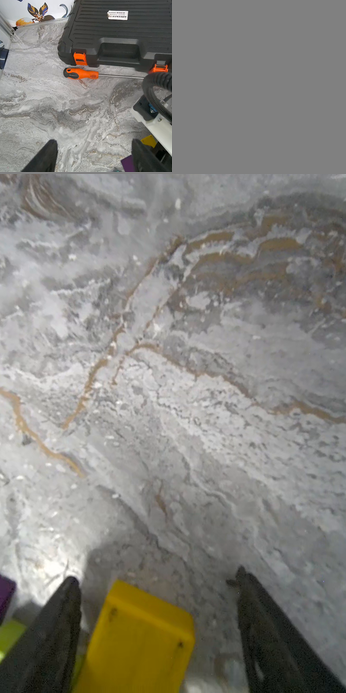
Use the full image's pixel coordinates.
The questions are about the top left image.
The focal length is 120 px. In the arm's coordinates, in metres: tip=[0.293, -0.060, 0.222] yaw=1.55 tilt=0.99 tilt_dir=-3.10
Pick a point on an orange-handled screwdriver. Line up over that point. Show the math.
Orange-handled screwdriver: pixel (81, 74)
Where the gripper would land: (102, 149)
Offset right in the picture: about -0.058 m
Offset up in the picture: about 0.188 m
Picture right, in the arm's axes = (cos(yaw), sin(yaw)) = (cos(1.55), sin(1.55)) = (0.021, 1.000)
Picture up, in the arm's axes = (-sin(yaw), cos(yaw)) = (-1.000, 0.021)
Move = offset right * picture right + offset up * picture up = -0.058 * (0.021, 1.000) + 0.188 * (-1.000, 0.021) = (-0.189, -0.054) m
Goal = tip + move = (0.293, -0.060) + (-0.189, -0.054) = (0.104, -0.114) m
Distance to move = sqrt((-0.189)^2 + (-0.054)^2) = 0.197 m
Already lined up (within 0.02 m)? 0.197 >= 0.02, so no
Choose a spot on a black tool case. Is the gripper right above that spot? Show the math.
Black tool case: pixel (125, 33)
Where the gripper would land: (102, 149)
Offset right in the picture: about 0.077 m
Offset up in the picture: about 0.274 m
Picture right, in the arm's axes = (cos(yaw), sin(yaw)) = (cos(1.55), sin(1.55)) = (0.021, 1.000)
Picture up, in the arm's axes = (-sin(yaw), cos(yaw)) = (-1.000, 0.021)
Move = offset right * picture right + offset up * picture up = 0.077 * (0.021, 1.000) + 0.274 * (-1.000, 0.021) = (-0.272, 0.083) m
Goal = tip + move = (0.293, -0.060) + (-0.272, 0.083) = (0.021, 0.023) m
Distance to move = sqrt((-0.272)^2 + 0.083^2) = 0.284 m
Lined up (within 0.02 m)? 0.284 >= 0.02, so no
